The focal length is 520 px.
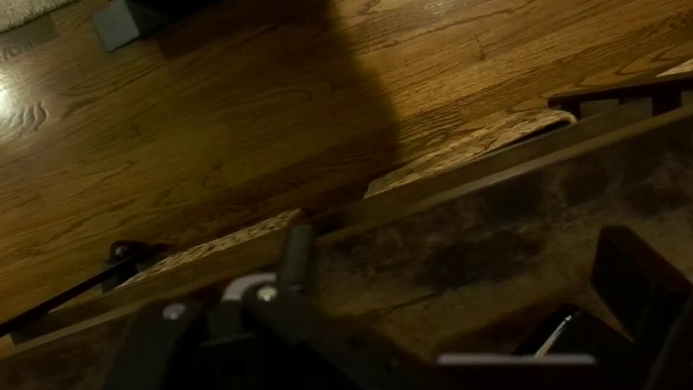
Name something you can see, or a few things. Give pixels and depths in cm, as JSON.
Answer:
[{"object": "wallet", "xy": [584, 333], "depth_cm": 27.0}, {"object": "wooden floor", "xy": [222, 123], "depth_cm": 109.4}]

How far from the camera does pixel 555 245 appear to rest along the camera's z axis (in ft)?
0.957

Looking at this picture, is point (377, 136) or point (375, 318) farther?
point (377, 136)

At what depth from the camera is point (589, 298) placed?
0.294 metres

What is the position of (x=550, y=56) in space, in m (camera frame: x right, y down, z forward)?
(0.400, -0.272, 1.013)

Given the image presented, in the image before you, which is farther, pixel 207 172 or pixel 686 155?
pixel 207 172

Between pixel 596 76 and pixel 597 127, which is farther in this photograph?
pixel 596 76

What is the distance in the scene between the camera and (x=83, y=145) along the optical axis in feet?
3.708

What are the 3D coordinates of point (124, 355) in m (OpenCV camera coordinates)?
(-0.040, 0.029, 0.095)

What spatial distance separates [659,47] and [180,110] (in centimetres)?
96.0

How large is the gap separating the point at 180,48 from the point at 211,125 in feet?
0.540

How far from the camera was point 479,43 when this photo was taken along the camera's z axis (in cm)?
102.2

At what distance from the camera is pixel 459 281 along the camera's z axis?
0.982 ft

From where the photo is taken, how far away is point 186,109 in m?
1.097

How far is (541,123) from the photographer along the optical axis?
66.5 centimetres

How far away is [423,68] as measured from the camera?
103.9cm

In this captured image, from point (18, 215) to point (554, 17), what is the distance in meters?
1.204

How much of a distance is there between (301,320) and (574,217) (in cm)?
23.0
